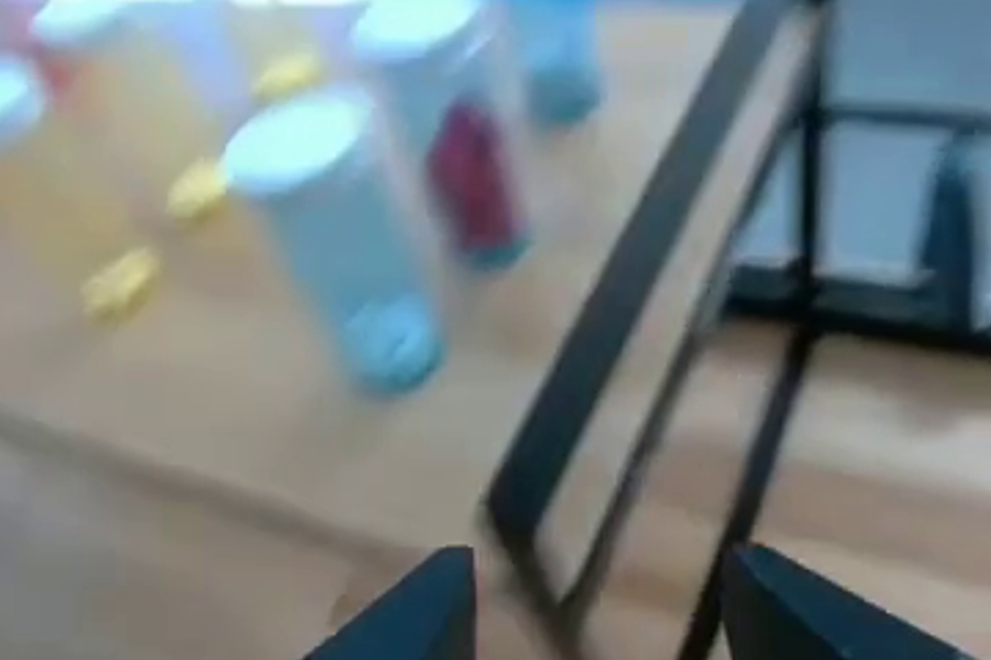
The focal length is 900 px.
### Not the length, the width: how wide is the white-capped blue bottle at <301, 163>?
0.025 metres.

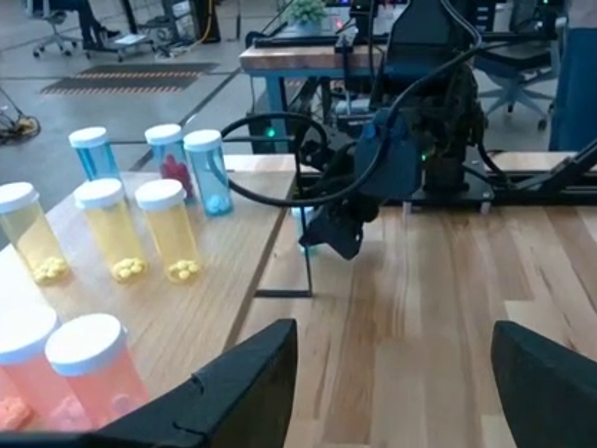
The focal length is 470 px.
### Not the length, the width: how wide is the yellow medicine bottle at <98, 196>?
0.024 metres.

